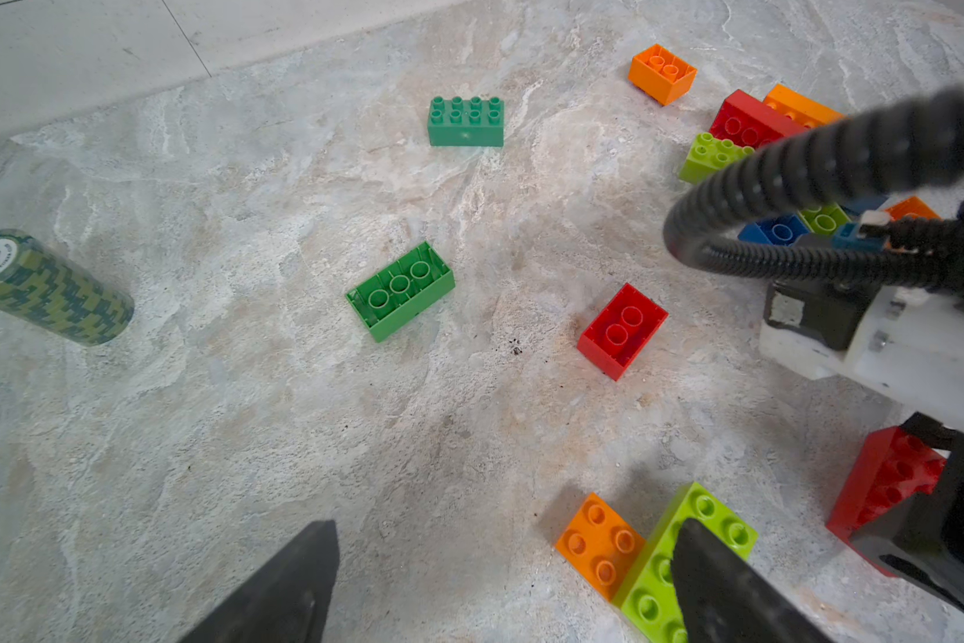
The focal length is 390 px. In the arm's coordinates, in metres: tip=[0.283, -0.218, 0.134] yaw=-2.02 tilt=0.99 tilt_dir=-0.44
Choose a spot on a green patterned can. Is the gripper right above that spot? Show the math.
Green patterned can: pixel (42, 290)
Where the gripper would land: (507, 542)
Gap right in the image ≈ -0.258 m
Gap up in the image ≈ 0.114 m
Image right, in the arm's axes = (cos(yaw), sin(yaw)) = (cos(-2.02), sin(-2.02)) = (-0.434, -0.901)
Image up, in the arm's axes = (-sin(yaw), cos(yaw)) = (0.901, -0.434)
Move = gap right * image right + gap up * image up = -0.258 * (-0.434, -0.901) + 0.114 * (0.901, -0.434) = (0.215, 0.183) m
New position = tip + move = (0.283, -0.218) + (0.215, 0.183) = (0.498, -0.035) m
Distance to move = sqrt(0.215^2 + 0.183^2) = 0.282 m
Lined up (within 0.02 m)? 0.282 >= 0.02, so no
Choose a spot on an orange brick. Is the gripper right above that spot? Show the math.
Orange brick: pixel (599, 544)
Where the gripper would land: (507, 542)
Gap right in the image ≈ 0.044 m
Gap up in the image ≈ -0.001 m
Image right, in the arm's axes = (cos(yaw), sin(yaw)) = (cos(-2.02), sin(-2.02)) = (-0.434, -0.901)
Image up, in the arm's axes = (-sin(yaw), cos(yaw)) = (0.901, -0.434)
Move = gap right * image right + gap up * image up = 0.044 * (-0.434, -0.901) + (-0.001) * (0.901, -0.434) = (-0.020, -0.039) m
New position = tip + move = (0.283, -0.218) + (-0.020, -0.039) = (0.263, -0.257) m
Distance to move = sqrt((-0.020)^2 + (-0.039)^2) = 0.044 m
Lined up (within 0.02 m)? 0.044 >= 0.02, so no
